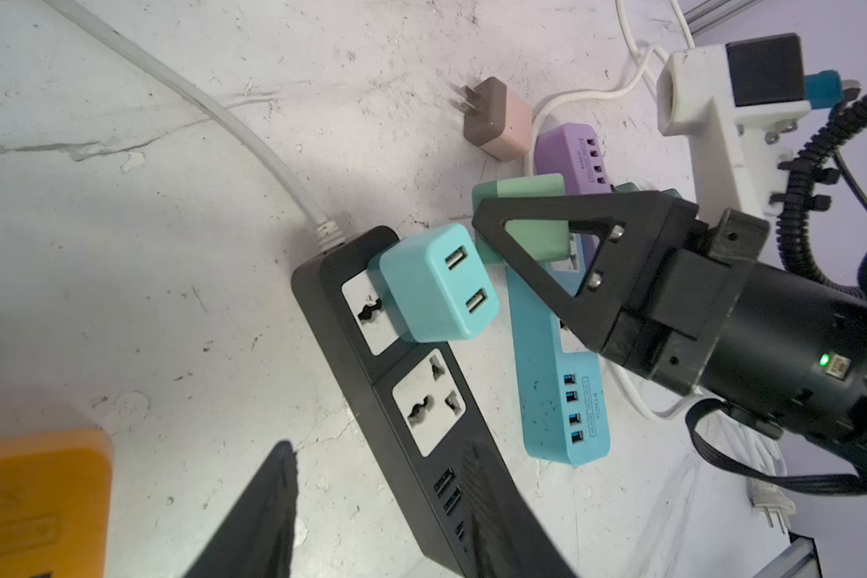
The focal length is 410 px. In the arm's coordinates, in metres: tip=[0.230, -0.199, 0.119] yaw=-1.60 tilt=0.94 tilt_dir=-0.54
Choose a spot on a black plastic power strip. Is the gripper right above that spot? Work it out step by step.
Black plastic power strip: pixel (425, 479)
Spot straight below the gripper: (250, 427)
Gap right in the picture ≈ 0.072 m
Gap up in the picture ≈ -0.022 m
Picture right, in the arm's axes = (cos(yaw), sin(yaw)) = (cos(-1.60), sin(-1.60)) = (-0.029, -1.000)
Picture up, in the arm's axes = (-sin(yaw), cos(yaw)) = (1.000, -0.029)
Move = gap right · picture right + gap up · picture up = 0.072 · (-0.029, -1.000) + (-0.022) · (1.000, -0.029) = (-0.024, -0.071) m
Target = tip + move = (0.230, -0.199) + (-0.024, -0.071) = (0.206, -0.270) m
Length of the move = √((-0.024)² + (-0.071)²) = 0.075 m
Lined up (within 0.02 m)? 0.075 ≥ 0.02, so no
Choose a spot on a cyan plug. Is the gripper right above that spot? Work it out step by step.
Cyan plug: pixel (434, 272)
Spot straight below the gripper: (250, 427)
Gap right in the picture ≈ 0.040 m
Gap up in the picture ≈ 0.054 m
Picture right, in the arm's axes = (cos(yaw), sin(yaw)) = (cos(-1.60), sin(-1.60)) = (-0.029, -1.000)
Picture up, in the arm's axes = (-sin(yaw), cos(yaw)) = (1.000, -0.029)
Move = gap right · picture right + gap up · picture up = 0.040 · (-0.029, -1.000) + 0.054 · (1.000, -0.029) = (0.053, -0.042) m
Target = tip + move = (0.230, -0.199) + (0.053, -0.042) = (0.283, -0.241) m
Length of the move = √(0.053² + (-0.042)²) = 0.068 m
Lined up (within 0.02 m)? 0.068 ≥ 0.02, so no
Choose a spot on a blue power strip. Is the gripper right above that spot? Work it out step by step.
Blue power strip: pixel (558, 377)
Spot straight below the gripper: (250, 427)
Gap right in the picture ≈ 0.177 m
Gap up in the picture ≈ 0.018 m
Picture right, in the arm's axes = (cos(yaw), sin(yaw)) = (cos(-1.60), sin(-1.60)) = (-0.029, -1.000)
Picture up, in the arm's axes = (-sin(yaw), cos(yaw)) = (1.000, -0.029)
Move = gap right · picture right + gap up · picture up = 0.177 · (-0.029, -1.000) + 0.018 · (1.000, -0.029) = (0.013, -0.178) m
Target = tip + move = (0.230, -0.199) + (0.013, -0.178) = (0.243, -0.377) m
Length of the move = √(0.013² + (-0.178)²) = 0.178 m
Lined up (within 0.02 m)? 0.178 ≥ 0.02, so no
